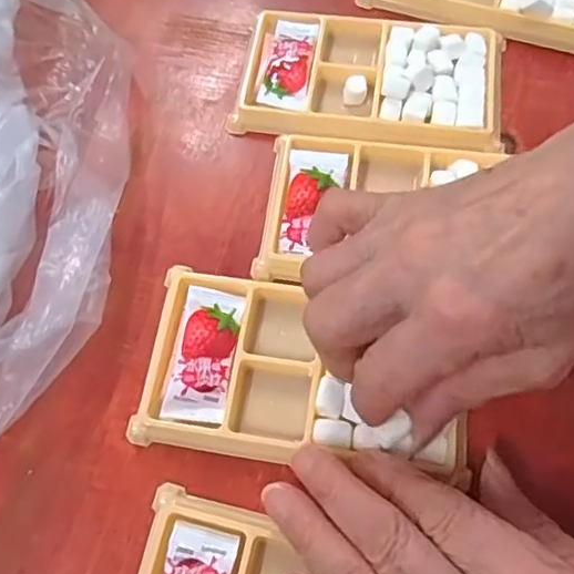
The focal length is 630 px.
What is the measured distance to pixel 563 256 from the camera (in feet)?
0.634

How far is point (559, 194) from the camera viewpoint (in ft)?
0.666

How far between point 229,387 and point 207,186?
0.344 feet

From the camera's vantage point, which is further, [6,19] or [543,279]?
[6,19]

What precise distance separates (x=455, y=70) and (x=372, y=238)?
14.9 cm

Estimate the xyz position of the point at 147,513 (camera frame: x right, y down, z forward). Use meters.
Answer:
(-0.057, 0.092, 0.261)

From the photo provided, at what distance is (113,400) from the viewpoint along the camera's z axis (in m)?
0.275

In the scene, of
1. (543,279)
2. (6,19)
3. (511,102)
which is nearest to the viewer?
(543,279)

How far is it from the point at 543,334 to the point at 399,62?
0.611 ft

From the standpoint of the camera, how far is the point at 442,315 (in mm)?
191

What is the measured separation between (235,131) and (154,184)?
5.1 centimetres

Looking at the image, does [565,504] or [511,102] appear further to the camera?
[511,102]

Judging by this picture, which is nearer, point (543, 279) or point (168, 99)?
point (543, 279)

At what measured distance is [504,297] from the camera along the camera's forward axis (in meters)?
0.190

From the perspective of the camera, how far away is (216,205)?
12.27 inches

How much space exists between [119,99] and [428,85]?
163 millimetres

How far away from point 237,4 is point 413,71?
114mm

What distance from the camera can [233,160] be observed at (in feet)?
1.054

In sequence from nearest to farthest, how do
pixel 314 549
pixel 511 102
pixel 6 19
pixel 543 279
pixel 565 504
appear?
pixel 543 279 < pixel 314 549 < pixel 565 504 < pixel 6 19 < pixel 511 102

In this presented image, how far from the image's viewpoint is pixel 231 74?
0.341 meters

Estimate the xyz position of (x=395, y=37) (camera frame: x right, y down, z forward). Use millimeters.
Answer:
(58, -133, 331)

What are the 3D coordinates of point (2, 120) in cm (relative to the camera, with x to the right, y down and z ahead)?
(-13.3, -7.8, 28.7)

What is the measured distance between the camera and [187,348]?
0.886ft
